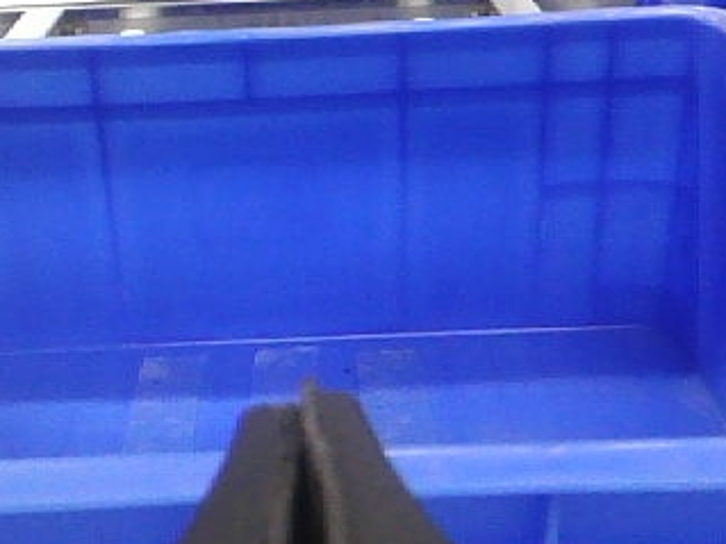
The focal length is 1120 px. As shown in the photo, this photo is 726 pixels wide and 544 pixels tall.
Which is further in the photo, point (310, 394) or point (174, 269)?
point (174, 269)

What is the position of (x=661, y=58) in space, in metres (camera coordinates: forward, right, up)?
(0.510, 0.134, 0.096)

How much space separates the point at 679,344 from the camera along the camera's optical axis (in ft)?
1.80

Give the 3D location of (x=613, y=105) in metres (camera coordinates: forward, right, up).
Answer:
(0.518, 0.114, 0.076)

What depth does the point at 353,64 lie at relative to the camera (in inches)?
19.63

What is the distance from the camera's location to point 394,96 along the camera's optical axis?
507 millimetres

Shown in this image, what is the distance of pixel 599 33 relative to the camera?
19.79 inches

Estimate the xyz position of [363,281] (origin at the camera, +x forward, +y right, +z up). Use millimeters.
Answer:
(549, 0, -4)

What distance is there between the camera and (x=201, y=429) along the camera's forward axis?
0.50 meters

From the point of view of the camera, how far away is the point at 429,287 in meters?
0.55

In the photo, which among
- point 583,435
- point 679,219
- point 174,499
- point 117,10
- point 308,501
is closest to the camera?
point 308,501

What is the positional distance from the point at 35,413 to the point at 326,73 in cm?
20.5

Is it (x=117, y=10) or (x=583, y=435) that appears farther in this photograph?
(x=117, y=10)

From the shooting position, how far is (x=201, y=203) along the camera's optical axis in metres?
0.52

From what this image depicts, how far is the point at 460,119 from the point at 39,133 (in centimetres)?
19.4

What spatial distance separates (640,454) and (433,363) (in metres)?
0.32

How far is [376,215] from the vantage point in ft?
1.75

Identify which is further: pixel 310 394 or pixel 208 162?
pixel 208 162

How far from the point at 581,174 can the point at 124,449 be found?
244 mm

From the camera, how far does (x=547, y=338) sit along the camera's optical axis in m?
0.56

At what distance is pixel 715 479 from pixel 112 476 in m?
0.11

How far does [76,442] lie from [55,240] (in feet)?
0.32

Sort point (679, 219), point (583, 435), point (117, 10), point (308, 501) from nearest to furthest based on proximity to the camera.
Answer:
point (308, 501) → point (583, 435) → point (679, 219) → point (117, 10)
